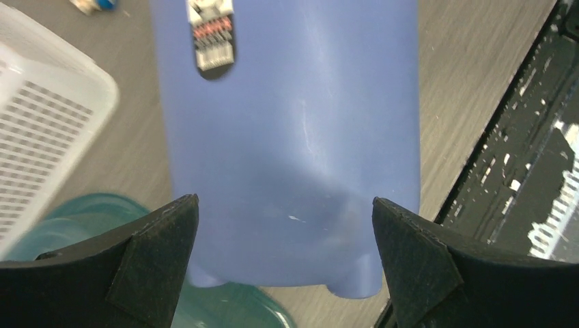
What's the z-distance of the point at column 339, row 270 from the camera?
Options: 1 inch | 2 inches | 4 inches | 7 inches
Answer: 7 inches
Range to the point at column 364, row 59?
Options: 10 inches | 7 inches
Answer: 7 inches
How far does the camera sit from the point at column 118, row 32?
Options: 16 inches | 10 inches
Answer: 16 inches
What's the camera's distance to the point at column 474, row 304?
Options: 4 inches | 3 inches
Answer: 3 inches
